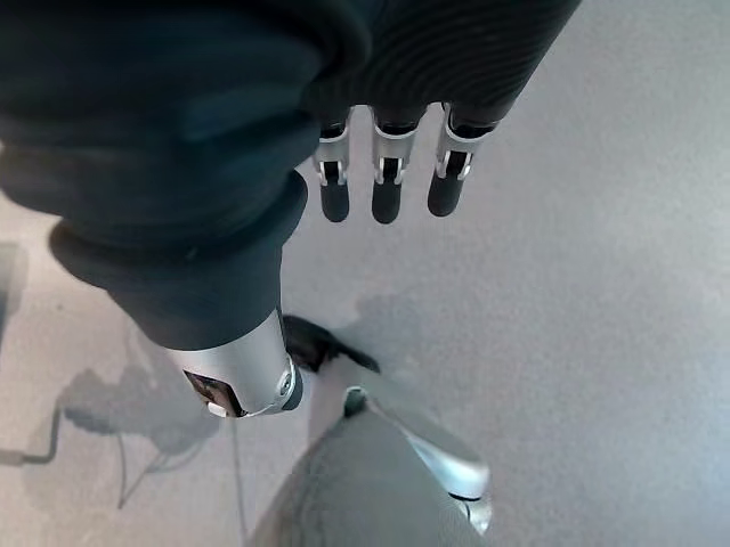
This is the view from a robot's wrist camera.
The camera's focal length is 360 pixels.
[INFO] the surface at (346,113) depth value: 5 inches
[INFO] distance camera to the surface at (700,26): 25 inches
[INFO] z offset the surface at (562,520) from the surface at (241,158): 18 inches
